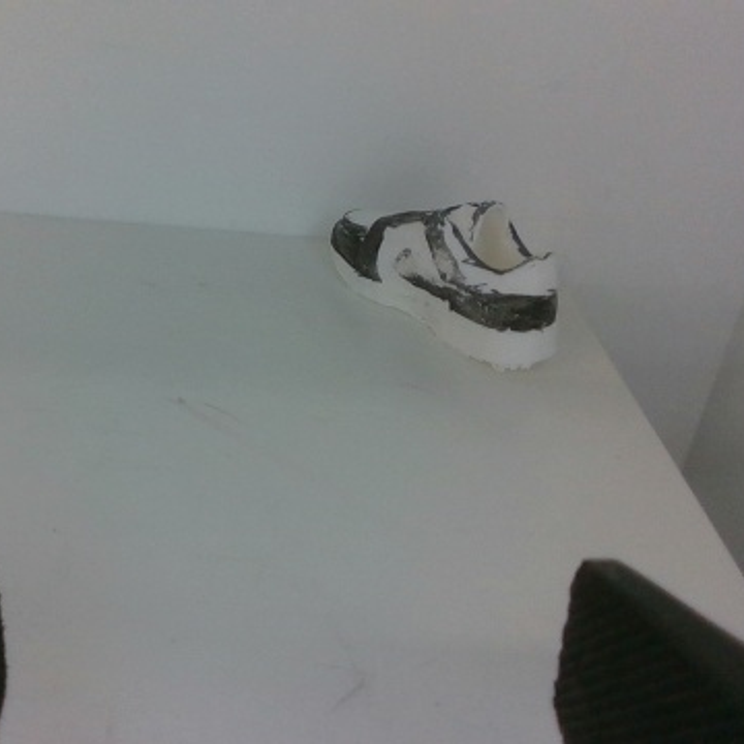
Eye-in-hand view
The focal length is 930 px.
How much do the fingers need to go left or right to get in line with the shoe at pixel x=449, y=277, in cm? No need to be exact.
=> right by 11
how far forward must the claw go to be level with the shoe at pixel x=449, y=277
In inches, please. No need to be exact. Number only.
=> 16
